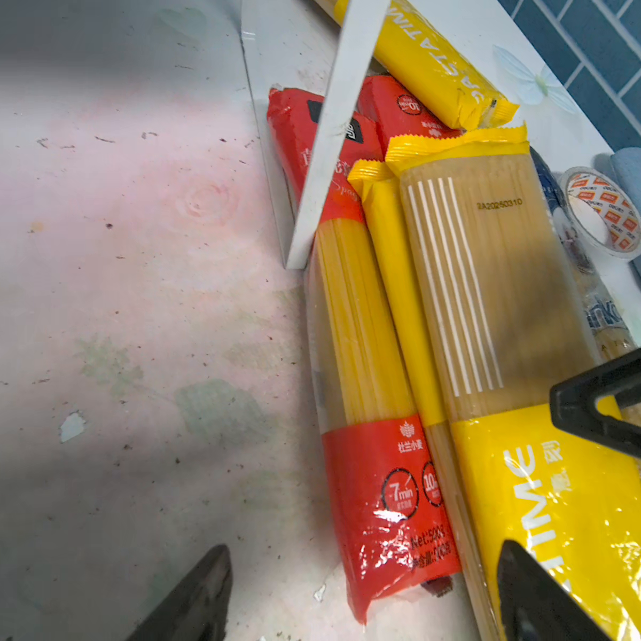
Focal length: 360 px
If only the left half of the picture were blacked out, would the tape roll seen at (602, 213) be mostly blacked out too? No.
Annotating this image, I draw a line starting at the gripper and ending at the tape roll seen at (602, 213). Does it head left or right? Right.
